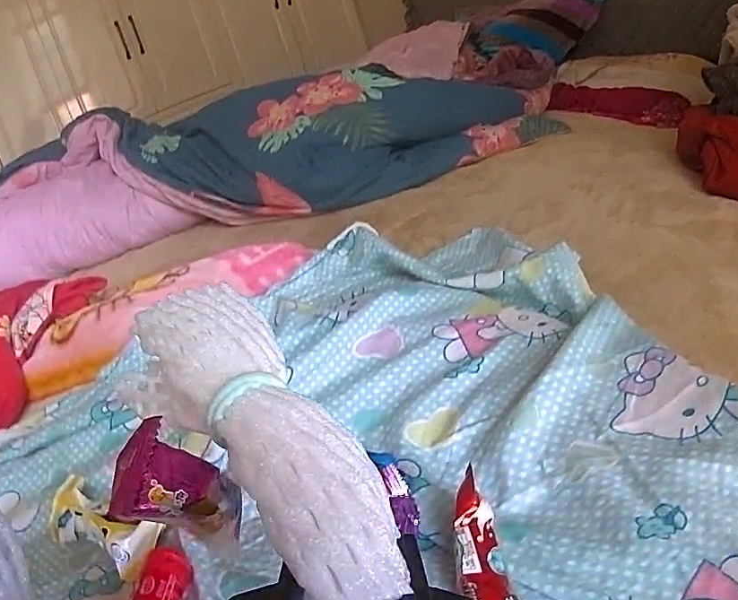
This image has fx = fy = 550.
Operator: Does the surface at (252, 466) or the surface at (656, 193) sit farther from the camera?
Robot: I'd go with the surface at (656, 193).
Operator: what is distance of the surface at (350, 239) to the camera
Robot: 56.6 centimeters.
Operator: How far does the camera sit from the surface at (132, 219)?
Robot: Around 106.4 centimeters.
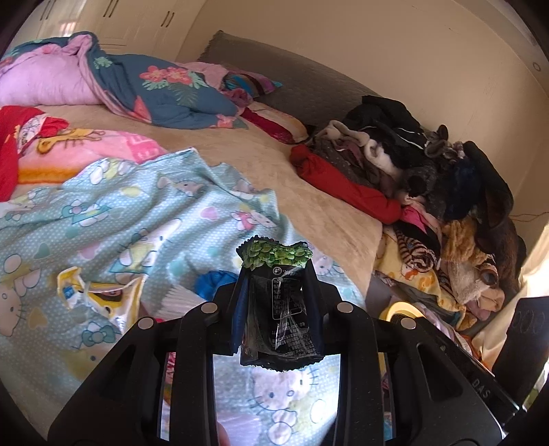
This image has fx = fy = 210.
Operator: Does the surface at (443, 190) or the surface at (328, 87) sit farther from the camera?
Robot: I'd go with the surface at (328, 87).
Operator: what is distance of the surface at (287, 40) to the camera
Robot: 141.1 centimeters.
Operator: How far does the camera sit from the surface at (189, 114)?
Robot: Around 69.1 centimeters.
